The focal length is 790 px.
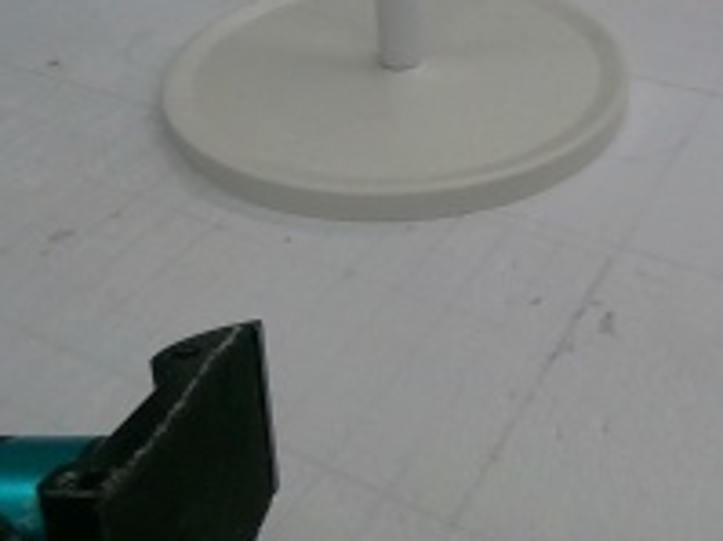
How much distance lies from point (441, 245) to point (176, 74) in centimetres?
16.2

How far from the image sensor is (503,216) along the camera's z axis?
0.294 metres

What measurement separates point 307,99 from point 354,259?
0.318 feet

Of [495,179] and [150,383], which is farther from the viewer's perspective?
[495,179]

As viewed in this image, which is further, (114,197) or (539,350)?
(114,197)

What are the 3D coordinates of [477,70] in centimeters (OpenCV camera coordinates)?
(5.3, -8.9, 35.7)

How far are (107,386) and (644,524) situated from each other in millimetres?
161

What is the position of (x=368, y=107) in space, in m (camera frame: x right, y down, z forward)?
(0.004, -0.068, 0.339)

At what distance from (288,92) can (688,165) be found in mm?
171

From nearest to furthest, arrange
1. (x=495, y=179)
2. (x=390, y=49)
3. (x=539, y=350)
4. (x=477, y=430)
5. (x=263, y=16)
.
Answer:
(x=477, y=430) < (x=539, y=350) < (x=495, y=179) < (x=390, y=49) < (x=263, y=16)

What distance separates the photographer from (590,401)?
22.3cm

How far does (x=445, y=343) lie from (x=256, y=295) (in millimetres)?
67

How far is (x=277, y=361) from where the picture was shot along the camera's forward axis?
0.816 feet

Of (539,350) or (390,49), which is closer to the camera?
(539,350)

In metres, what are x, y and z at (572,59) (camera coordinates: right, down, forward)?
(0.097, -0.096, 0.359)

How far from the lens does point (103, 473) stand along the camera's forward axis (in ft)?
0.229

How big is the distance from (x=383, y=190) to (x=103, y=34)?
0.219 m

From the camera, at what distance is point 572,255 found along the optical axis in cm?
27.3

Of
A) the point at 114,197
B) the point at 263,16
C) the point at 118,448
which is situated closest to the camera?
the point at 118,448

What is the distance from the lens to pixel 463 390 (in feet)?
0.761

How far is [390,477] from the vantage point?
0.211 m

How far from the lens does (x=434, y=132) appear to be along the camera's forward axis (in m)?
0.320

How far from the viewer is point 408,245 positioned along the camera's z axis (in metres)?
0.286
